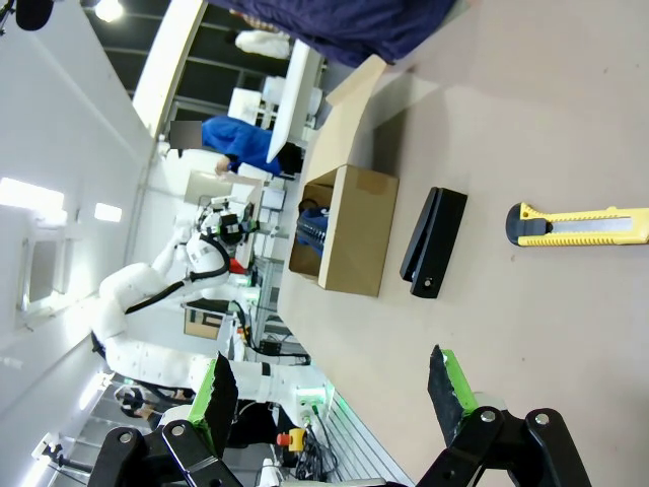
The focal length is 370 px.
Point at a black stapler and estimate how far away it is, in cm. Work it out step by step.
Position in the image: (435, 242)
Opposite edges: (414, 295), (449, 189)
Apparent size = √((449 − 414)² + (295 − 189)²) = 112 px
Physical size ≈ 12.2 cm
Distance = focal length × physical size / apparent size = 370 × 12.2 / 112 = 40.3 cm
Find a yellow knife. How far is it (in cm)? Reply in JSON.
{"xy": [578, 226], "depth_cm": 22.9}
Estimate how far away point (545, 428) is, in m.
0.093
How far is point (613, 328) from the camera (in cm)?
19.0
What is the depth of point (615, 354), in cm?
18.4
